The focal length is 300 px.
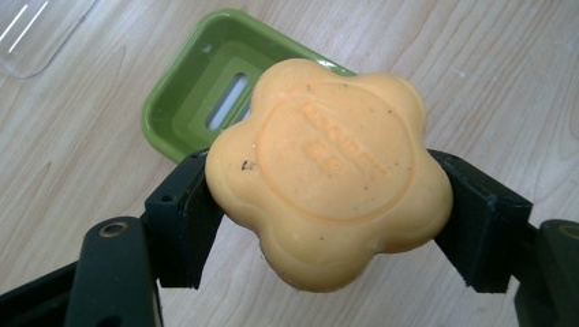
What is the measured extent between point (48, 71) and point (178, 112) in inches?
4.67

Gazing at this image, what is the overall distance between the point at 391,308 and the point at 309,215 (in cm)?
14.7

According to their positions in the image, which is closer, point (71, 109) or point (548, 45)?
point (548, 45)

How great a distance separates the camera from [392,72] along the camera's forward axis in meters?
0.191

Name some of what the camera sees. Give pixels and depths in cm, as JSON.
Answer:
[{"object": "green soap dish", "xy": [205, 87], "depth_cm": 18.4}, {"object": "orange soap", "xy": [328, 169], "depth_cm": 6.1}]

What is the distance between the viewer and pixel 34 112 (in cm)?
21.0

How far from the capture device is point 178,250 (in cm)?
6.6

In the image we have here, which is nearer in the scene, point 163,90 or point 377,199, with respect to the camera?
point 377,199

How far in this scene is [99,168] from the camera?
7.90 inches

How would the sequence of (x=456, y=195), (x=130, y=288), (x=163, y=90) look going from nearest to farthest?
(x=130, y=288) < (x=456, y=195) < (x=163, y=90)

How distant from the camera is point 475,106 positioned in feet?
0.605

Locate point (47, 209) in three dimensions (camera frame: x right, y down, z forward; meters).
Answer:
(-0.165, 0.031, 0.200)

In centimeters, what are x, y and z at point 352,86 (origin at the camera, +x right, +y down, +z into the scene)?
(1.4, -1.7, 6.7)

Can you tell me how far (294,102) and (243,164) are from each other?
0.018m

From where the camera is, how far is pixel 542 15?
189 millimetres

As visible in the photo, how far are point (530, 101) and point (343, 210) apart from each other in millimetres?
190

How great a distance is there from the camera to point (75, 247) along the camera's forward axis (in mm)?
195

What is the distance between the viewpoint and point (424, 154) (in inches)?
2.59
